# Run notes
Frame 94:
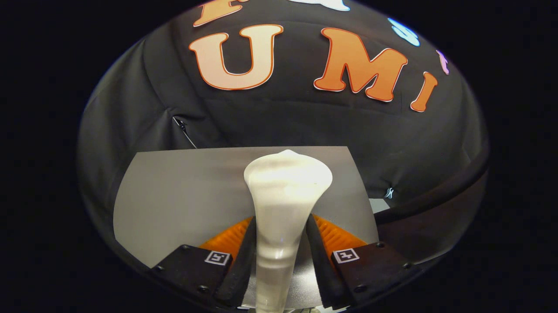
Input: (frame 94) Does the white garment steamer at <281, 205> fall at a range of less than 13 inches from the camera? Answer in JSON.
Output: {"result": true}
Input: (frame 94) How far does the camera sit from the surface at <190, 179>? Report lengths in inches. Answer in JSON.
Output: {"result_in": 8.3}
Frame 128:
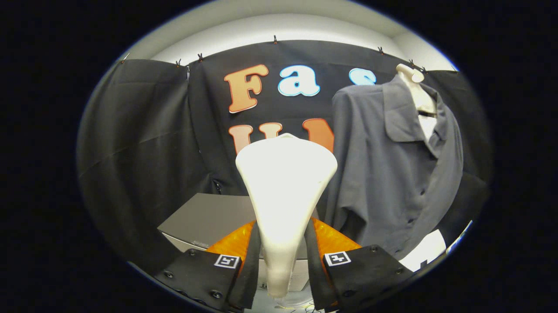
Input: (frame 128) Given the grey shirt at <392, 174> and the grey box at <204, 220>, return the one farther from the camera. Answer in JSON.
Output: {"result": "grey box"}
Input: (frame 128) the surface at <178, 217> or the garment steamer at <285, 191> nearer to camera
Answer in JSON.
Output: {"result": "garment steamer at <285, 191>"}
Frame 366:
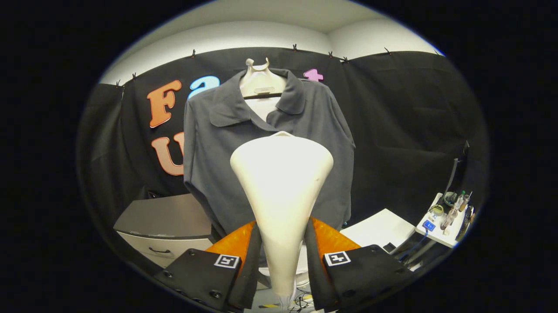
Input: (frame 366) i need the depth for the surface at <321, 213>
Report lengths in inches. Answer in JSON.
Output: {"result_in": 16.1}
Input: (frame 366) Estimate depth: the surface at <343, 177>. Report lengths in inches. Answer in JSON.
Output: {"result_in": 15.4}
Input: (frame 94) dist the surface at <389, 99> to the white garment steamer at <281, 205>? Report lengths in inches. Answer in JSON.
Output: {"result_in": 25.9}
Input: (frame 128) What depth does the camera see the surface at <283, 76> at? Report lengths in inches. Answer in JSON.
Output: {"result_in": 28.6}
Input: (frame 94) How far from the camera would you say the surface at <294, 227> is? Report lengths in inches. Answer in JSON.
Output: {"result_in": 5.5}
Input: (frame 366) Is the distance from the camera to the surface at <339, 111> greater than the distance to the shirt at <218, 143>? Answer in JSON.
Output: {"result": true}
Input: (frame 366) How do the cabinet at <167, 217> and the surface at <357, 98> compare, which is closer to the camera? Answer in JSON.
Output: {"result": "cabinet at <167, 217>"}
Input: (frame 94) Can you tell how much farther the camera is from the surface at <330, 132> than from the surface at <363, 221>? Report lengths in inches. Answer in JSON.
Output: {"result_in": 19.2}
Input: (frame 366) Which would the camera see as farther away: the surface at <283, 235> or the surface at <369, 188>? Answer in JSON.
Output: {"result": "surface at <369, 188>"}
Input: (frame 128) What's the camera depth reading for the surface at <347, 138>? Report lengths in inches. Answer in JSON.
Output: {"result_in": 9.7}
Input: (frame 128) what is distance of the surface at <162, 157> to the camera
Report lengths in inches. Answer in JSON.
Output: {"result_in": 25.3}
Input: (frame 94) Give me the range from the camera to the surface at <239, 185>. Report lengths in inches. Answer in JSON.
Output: {"result_in": 8.3}
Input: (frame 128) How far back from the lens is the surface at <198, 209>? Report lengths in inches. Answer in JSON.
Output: {"result_in": 18.6}
